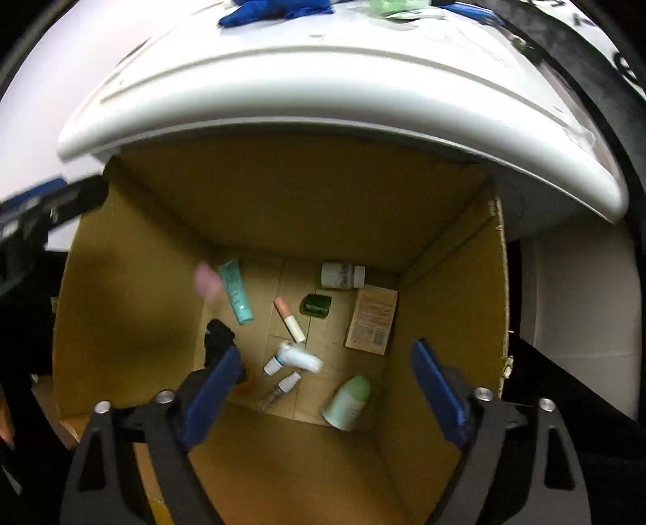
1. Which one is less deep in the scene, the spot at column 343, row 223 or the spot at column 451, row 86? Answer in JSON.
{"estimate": "spot at column 451, row 86"}
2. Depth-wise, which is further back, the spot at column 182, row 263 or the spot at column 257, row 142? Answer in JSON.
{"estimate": "spot at column 182, row 263"}
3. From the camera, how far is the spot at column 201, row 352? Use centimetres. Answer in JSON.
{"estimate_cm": 39.9}
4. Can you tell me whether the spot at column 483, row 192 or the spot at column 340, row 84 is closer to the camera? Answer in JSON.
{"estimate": "spot at column 340, row 84"}
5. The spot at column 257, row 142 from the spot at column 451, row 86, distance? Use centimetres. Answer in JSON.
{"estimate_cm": 12.9}
